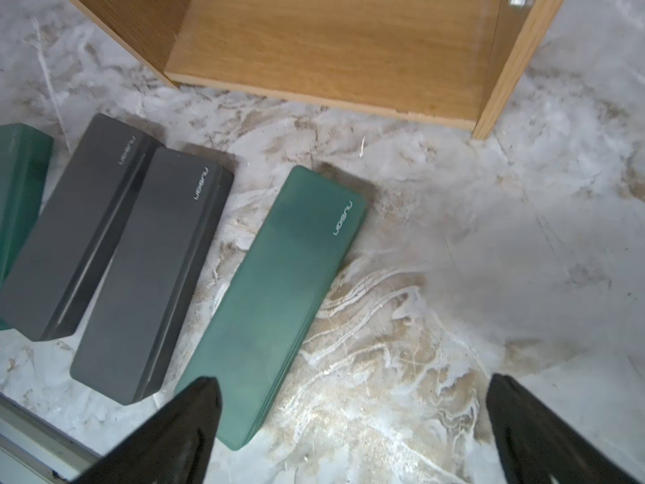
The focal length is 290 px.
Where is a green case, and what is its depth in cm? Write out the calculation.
Pixel: (280, 292)
Edges: (228, 287), (308, 328)
Apparent size = sqrt((308 - 228)**2 + (328 - 287)**2) = 90 px
Physical size ~ 7.2 cm
Distance from the camera = focal length * physical size / apparent size = 290 * 7.2 / 90 = 23.2 cm
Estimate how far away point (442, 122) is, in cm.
23.3
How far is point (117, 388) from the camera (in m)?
0.224
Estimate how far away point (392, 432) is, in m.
0.211
